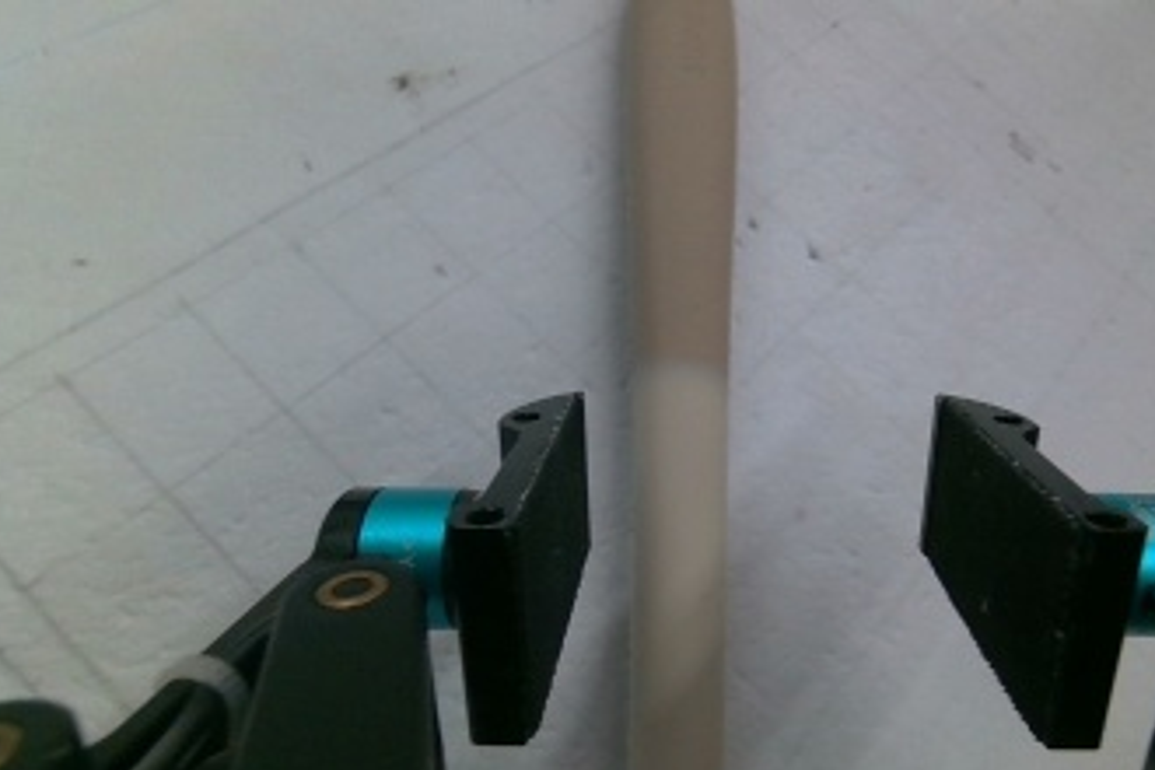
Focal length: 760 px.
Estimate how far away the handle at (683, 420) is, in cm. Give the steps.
Actual size ≈ 1.5 cm
Endpoints: (635, 420), (726, 420)
Size in the image = 726 - 635 = 91 px
Distance from the camera = focal length * actual size / size in the image = 760 * 1.5 / 91 = 12.5 cm
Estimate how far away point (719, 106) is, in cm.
14.9
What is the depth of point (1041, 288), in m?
0.175
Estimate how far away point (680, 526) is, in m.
0.119
